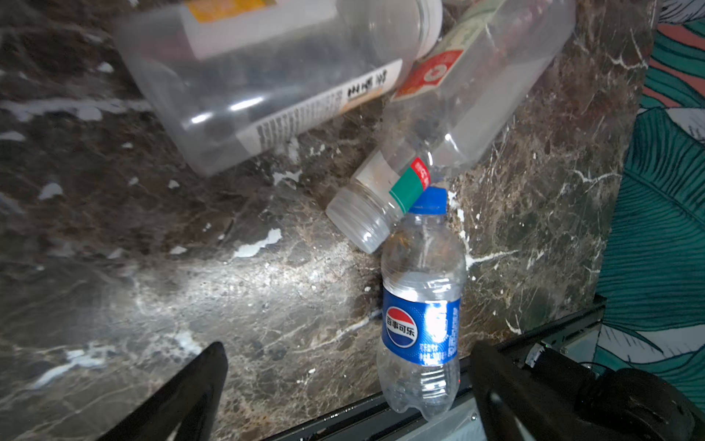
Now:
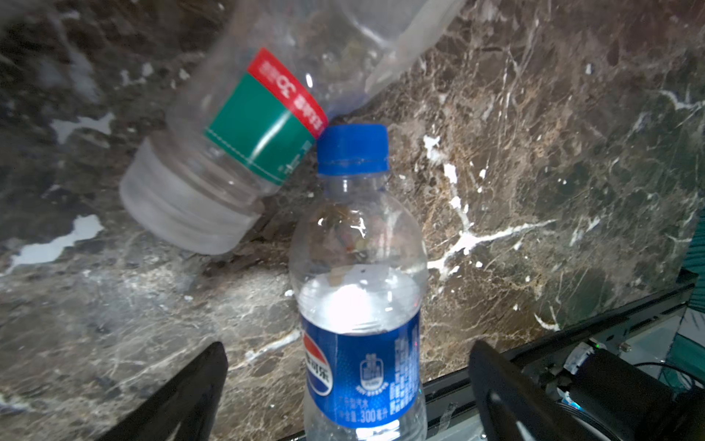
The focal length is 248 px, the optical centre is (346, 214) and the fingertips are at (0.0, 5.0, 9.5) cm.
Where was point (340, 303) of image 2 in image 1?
[420, 287]
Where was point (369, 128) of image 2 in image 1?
[439, 190]
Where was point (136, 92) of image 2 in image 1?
[314, 159]
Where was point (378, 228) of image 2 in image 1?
[439, 245]
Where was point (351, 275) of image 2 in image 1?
[426, 270]
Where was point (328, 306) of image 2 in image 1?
[413, 288]
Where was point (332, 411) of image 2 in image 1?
[415, 355]
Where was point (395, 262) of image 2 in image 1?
[446, 265]
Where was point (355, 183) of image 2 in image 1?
[428, 219]
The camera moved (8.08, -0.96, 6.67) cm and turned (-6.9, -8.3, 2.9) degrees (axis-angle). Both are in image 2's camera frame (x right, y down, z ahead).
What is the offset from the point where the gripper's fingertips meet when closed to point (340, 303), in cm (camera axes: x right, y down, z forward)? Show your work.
Match in image 1: (420, 287)
Lens distortion: small
Corrected for the turn = (420, 287) rotated by (6.9, 8.3, -2.9) degrees = (462, 254)
Shift in x = 462 - 340 = 122 px
Pixels from centre = 462 - 346 = 116 px
Depth = (focal length * move right - pixels from centre * move ahead) / shift = (248 * 8.08 - 116 * 6.67) / 122 = (2003.84 - 773.72) / 122 = 1230.12 / 122 = 10.1 cm
Right of the camera: about -0.3 cm
Down from the camera: about 3.4 cm
Offset = (right, down, depth) - fingertips = (-0.3, 3.4, 10.1) - (0.0, 5.0, 9.5) = (-0.3, -1.6, 0.6) cm
Would closing now pinch that exact spot? maybe
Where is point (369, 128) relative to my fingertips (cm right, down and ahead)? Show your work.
Match in image 1: (439, 190)
Lens distortion: small
Corrected for the turn = (439, 190) rotated by (6.9, 8.3, -2.9) degrees = (483, 150)
Shift in x = 483 - 369 = 114 px
Pixels from centre = 483 - 346 = 137 px
Depth = (focal length * move right - pixels from centre * move ahead) / shift = (248 * 8.08 - 137 * 6.67) / 114 = (2003.84 - 913.79) / 114 = 1090.05 / 114 = 9.6 cm
Right of the camera: about 0.9 cm
Down from the camera: about -3.1 cm
Offset = (right, down, depth) - fingertips = (0.9, -3.1, 9.6) - (0.0, 5.0, 9.5) = (0.9, -8.1, 0.1) cm
Would closing now pinch that exact spot? no
